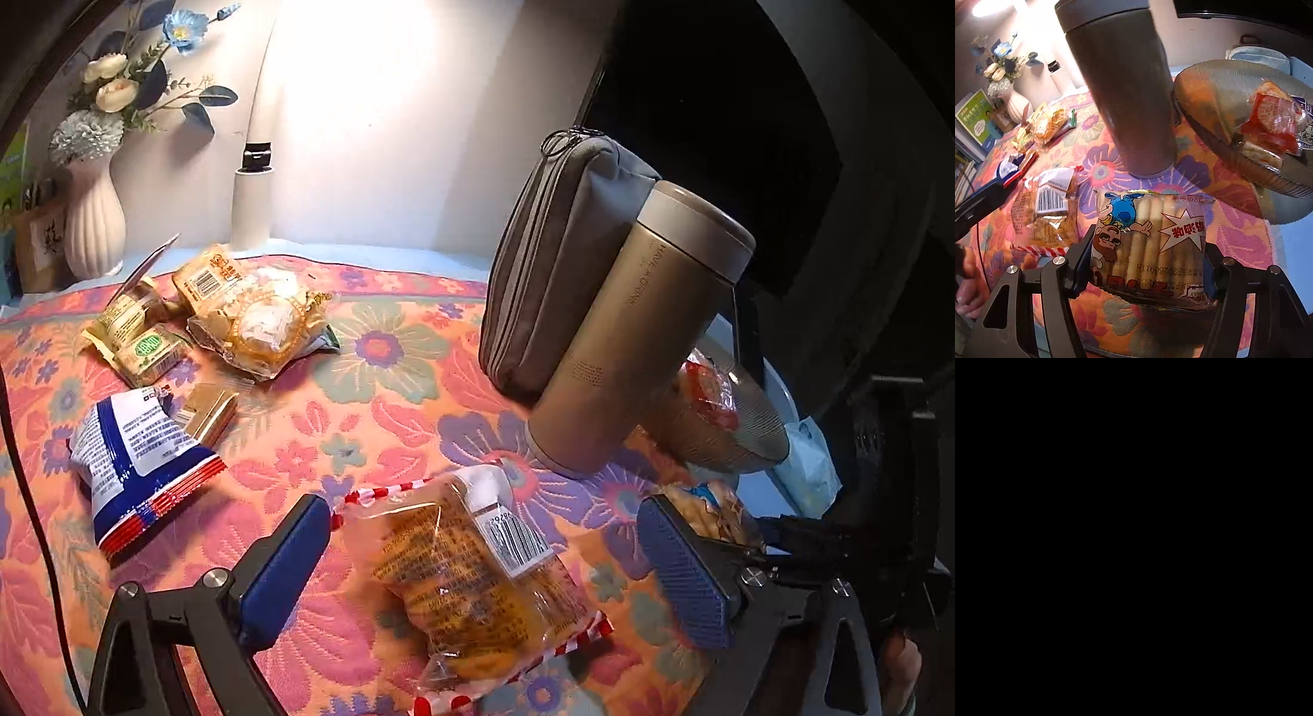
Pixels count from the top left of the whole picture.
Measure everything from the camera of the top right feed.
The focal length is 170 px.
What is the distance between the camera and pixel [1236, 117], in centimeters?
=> approximately 21.3 centimeters
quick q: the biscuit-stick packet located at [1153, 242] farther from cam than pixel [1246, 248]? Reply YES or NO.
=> NO
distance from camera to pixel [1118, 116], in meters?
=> approximately 0.133 meters
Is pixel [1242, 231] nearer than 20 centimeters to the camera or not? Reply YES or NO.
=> YES
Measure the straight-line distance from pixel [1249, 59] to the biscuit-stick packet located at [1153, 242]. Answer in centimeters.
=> approximately 45.7 centimeters
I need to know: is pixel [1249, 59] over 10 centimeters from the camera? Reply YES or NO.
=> YES
